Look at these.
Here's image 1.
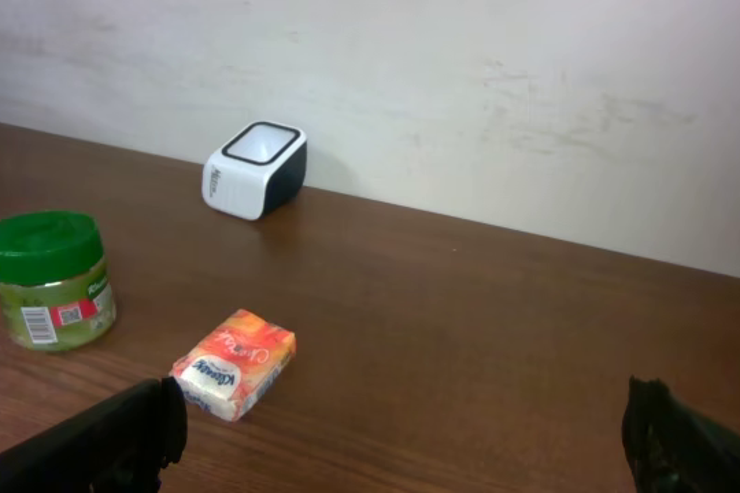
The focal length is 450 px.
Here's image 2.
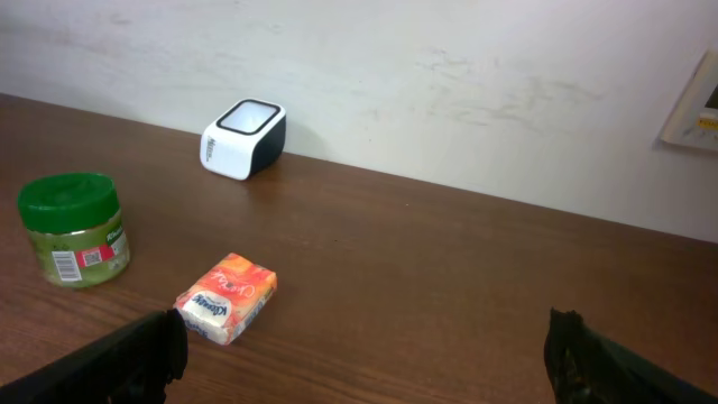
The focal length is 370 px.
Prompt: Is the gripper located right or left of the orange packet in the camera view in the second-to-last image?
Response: right

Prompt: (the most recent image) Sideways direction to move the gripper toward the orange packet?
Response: left

